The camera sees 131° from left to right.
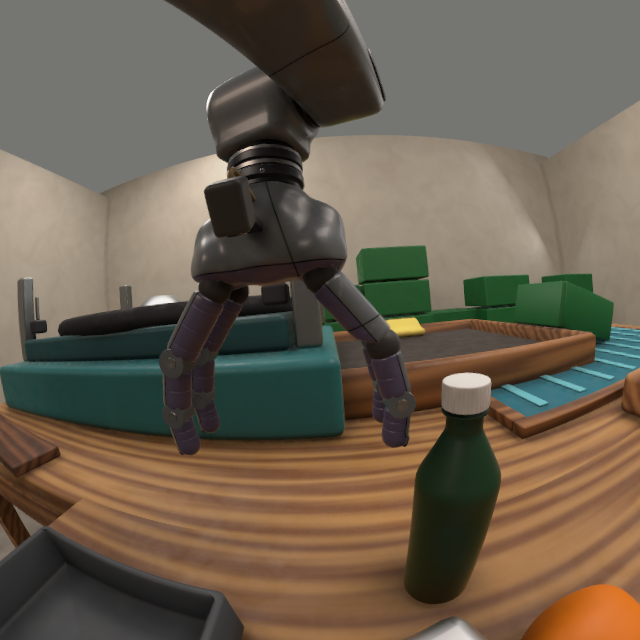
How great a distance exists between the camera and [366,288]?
7.989 feet

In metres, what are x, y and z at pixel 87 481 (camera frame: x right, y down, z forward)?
(-0.390, 0.271, 0.297)

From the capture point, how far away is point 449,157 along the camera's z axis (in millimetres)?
3482

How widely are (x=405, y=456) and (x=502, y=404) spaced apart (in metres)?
0.244

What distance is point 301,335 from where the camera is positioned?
59.4 centimetres

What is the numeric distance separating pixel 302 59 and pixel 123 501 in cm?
51.5

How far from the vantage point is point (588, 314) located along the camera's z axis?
68.5 cm

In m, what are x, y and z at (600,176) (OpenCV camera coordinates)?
(4.053, -2.074, 2.165)

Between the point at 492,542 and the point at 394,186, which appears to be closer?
the point at 492,542

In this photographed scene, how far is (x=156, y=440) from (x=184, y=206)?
4.068m

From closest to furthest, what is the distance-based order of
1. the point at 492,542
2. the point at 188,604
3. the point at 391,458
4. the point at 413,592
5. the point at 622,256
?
the point at 188,604 < the point at 413,592 < the point at 492,542 < the point at 391,458 < the point at 622,256

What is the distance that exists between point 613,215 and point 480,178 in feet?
7.275

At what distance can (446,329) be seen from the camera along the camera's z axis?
54.06 inches

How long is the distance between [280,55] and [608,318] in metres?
1.307

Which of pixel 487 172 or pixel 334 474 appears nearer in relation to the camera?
pixel 334 474

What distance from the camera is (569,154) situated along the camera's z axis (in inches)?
103.62

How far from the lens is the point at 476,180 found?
11.447 ft

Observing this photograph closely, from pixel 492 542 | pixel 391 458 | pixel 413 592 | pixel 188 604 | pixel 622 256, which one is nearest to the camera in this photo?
pixel 188 604

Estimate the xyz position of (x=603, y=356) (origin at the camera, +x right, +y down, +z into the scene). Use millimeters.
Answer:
(919, 118, 566)

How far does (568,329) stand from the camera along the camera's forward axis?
0.695 metres

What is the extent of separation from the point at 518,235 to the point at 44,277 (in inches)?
272.60

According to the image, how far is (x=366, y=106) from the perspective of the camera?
15.9 centimetres

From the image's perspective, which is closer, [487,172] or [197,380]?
[197,380]
